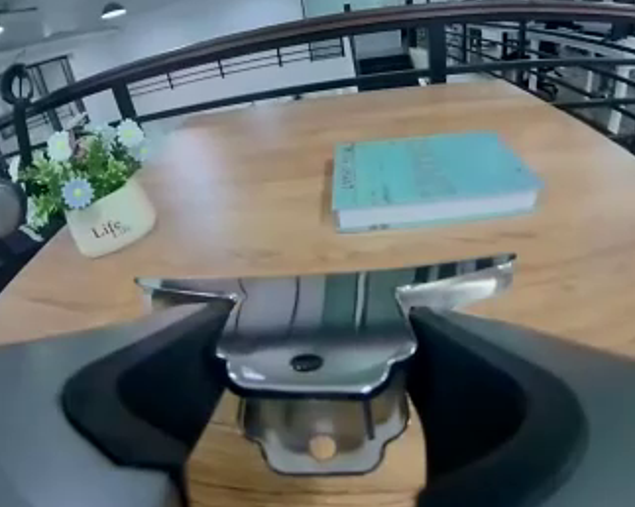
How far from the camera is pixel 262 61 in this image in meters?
5.241

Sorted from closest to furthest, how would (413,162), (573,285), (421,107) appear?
(573,285) < (413,162) < (421,107)

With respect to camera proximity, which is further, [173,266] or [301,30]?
[301,30]

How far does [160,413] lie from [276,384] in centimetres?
3.1

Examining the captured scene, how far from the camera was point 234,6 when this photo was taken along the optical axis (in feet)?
13.275

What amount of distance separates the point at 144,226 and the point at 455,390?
16.91 inches

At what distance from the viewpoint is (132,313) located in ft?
0.984

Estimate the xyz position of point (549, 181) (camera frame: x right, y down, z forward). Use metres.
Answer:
(0.323, -0.080, 0.342)

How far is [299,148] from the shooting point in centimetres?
53.8

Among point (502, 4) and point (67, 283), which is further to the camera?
point (502, 4)

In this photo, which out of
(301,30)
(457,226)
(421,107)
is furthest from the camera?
(301,30)

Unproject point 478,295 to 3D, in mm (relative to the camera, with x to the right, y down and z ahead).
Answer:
(64, 19, 115)

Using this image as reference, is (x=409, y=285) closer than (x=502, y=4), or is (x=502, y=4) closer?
(x=409, y=285)

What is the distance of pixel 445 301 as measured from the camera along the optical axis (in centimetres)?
11.2

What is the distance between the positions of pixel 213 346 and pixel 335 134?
1.794 feet

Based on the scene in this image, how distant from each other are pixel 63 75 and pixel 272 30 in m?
6.838

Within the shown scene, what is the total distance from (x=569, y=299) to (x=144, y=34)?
6.833 metres

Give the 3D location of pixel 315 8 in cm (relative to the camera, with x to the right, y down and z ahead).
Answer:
(-3.4, -459.8, 434.3)

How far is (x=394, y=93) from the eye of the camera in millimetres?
720

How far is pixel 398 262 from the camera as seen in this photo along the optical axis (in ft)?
0.993

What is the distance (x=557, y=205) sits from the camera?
308 millimetres

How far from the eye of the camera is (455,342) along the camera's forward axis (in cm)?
7.6

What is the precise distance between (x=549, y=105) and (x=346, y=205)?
1.999 ft
